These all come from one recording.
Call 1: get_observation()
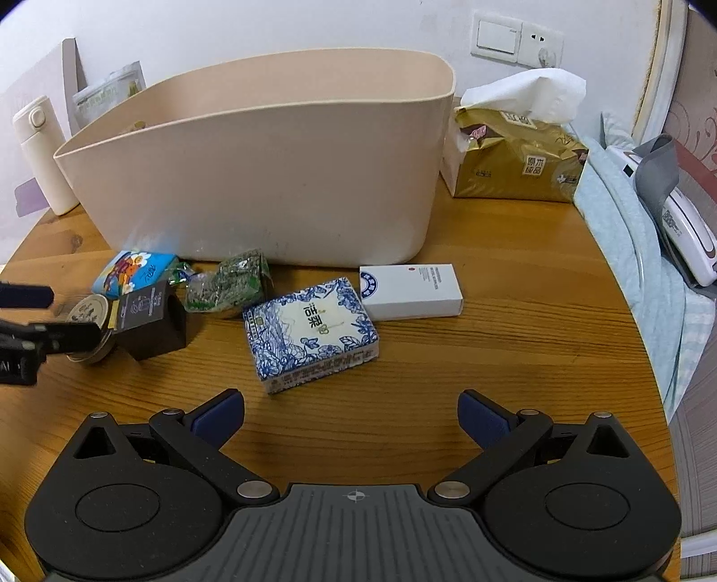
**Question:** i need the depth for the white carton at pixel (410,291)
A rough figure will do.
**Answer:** About 19 centimetres

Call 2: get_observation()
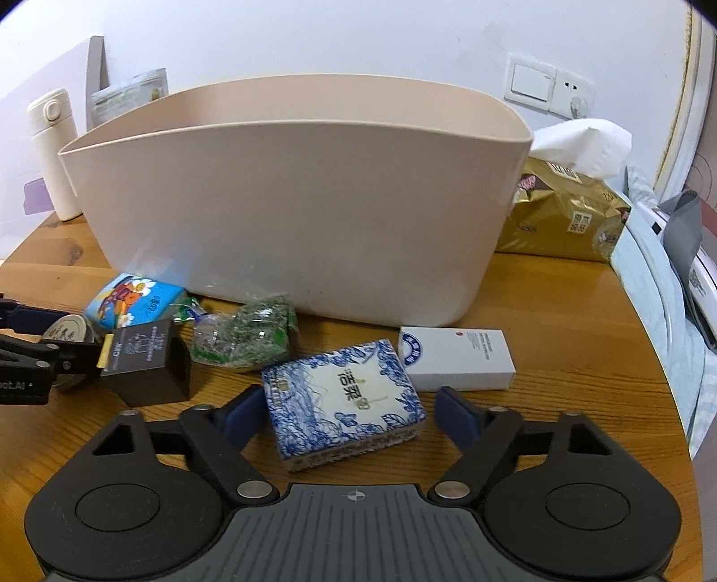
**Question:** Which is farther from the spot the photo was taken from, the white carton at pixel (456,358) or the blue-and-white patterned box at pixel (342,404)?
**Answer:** The white carton

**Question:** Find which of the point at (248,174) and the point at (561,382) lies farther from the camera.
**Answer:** The point at (561,382)

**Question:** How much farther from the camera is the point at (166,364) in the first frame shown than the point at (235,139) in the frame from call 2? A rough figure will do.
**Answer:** 8 centimetres

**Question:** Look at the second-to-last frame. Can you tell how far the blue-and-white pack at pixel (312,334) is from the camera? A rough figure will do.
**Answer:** About 17 centimetres

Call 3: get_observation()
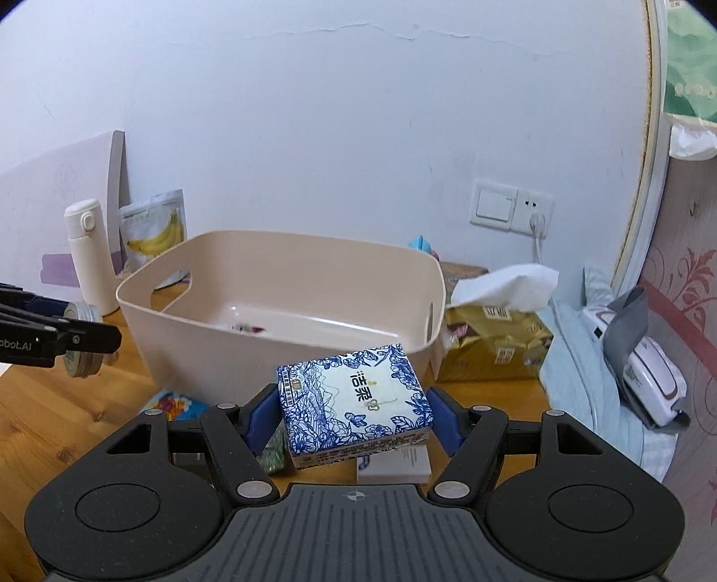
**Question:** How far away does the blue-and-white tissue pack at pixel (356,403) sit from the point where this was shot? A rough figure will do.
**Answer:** About 13 centimetres

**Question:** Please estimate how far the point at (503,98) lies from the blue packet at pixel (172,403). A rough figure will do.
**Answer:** About 69 centimetres

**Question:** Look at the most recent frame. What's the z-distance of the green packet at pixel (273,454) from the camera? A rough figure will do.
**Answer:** About 23 centimetres

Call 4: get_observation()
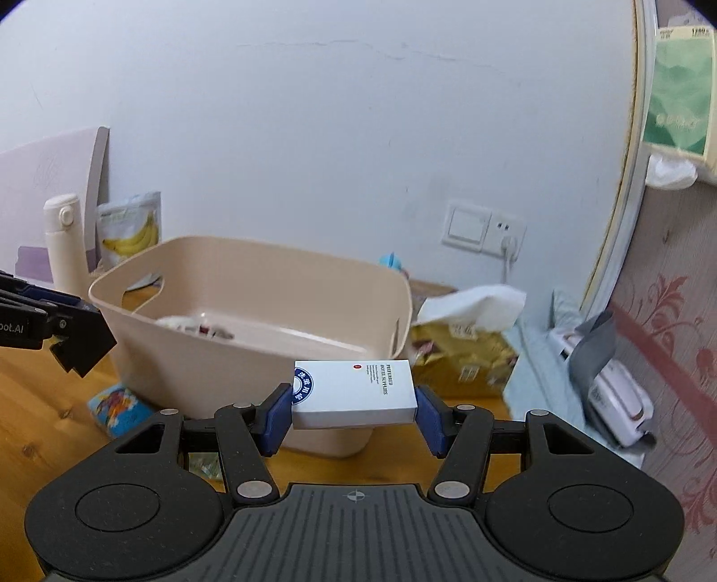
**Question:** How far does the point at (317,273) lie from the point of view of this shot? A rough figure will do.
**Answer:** About 40 centimetres

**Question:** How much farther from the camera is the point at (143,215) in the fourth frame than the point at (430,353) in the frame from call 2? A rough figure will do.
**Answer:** 29 centimetres

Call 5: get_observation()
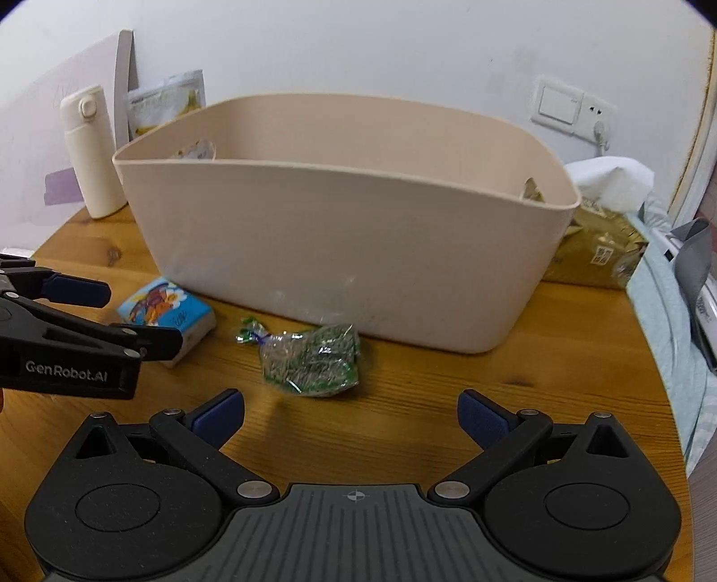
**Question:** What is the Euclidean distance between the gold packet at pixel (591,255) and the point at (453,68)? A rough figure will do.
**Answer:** About 40 centimetres

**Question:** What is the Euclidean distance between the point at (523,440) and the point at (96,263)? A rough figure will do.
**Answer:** About 38 centimetres

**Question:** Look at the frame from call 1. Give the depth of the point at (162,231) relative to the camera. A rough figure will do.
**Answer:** About 20 centimetres

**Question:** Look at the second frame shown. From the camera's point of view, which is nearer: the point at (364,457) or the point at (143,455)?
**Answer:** The point at (143,455)

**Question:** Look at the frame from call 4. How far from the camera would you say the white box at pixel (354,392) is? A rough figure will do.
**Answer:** About 14 centimetres

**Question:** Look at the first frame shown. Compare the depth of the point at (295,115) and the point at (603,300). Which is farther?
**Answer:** The point at (603,300)

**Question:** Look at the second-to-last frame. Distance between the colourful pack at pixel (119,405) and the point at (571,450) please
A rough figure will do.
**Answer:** About 34 centimetres

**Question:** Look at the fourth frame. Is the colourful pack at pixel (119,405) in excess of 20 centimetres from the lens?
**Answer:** Yes

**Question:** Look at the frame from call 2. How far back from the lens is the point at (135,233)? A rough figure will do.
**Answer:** About 16 centimetres

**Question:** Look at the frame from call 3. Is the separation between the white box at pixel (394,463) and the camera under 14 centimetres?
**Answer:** No

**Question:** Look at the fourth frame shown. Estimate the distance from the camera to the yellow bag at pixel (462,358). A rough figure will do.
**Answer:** About 35 centimetres

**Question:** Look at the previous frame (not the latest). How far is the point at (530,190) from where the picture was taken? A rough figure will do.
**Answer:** About 58 centimetres

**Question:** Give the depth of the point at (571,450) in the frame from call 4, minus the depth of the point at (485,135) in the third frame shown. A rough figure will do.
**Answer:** -45 centimetres

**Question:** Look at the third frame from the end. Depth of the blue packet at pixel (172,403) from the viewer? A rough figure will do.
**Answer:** About 28 centimetres

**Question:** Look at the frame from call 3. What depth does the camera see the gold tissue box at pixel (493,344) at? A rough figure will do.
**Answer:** About 33 centimetres

